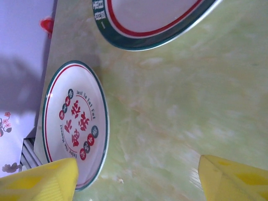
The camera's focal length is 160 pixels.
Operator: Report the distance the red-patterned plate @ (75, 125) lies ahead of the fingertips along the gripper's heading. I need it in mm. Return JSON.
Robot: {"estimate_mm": 163}
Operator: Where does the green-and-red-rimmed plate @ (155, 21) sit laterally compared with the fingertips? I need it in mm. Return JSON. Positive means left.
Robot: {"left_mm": -20}
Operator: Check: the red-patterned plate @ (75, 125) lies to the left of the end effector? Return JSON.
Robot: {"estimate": true}
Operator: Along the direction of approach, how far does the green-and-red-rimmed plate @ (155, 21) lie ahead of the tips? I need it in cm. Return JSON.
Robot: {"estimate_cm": 13}
